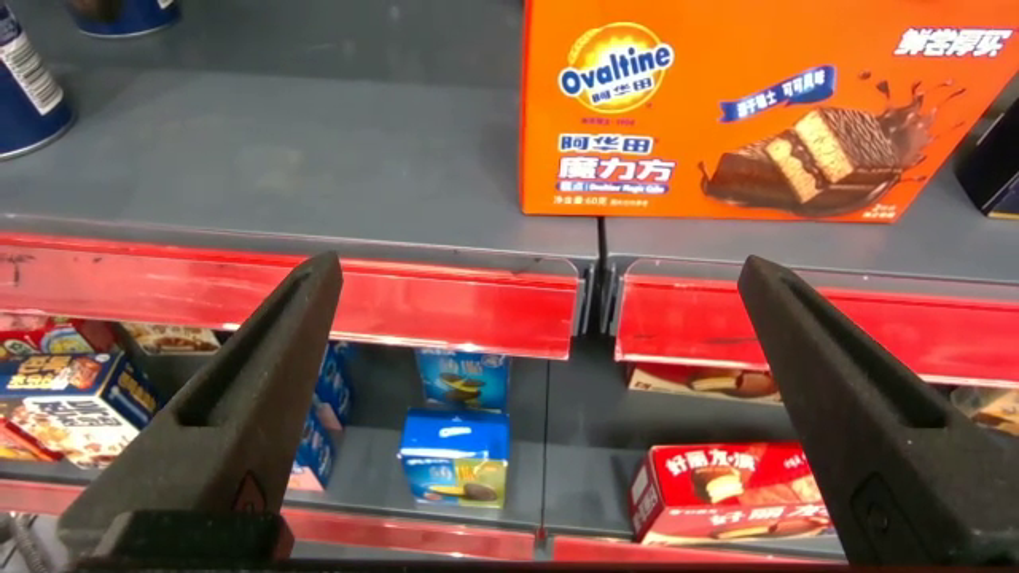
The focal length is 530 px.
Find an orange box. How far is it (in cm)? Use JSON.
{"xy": [784, 109], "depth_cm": 19.9}
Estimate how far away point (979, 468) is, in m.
0.070
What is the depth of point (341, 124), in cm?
28.9
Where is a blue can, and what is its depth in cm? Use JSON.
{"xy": [37, 116], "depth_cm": 26.6}
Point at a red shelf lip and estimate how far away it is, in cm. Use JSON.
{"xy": [497, 311], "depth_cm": 23.2}
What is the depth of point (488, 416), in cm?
48.0
